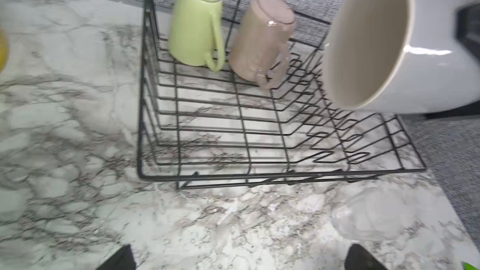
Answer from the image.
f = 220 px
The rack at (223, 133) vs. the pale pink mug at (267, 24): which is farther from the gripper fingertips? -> The pale pink mug.
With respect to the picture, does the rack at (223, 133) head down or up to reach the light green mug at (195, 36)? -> Up.
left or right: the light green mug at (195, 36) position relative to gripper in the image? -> Left.
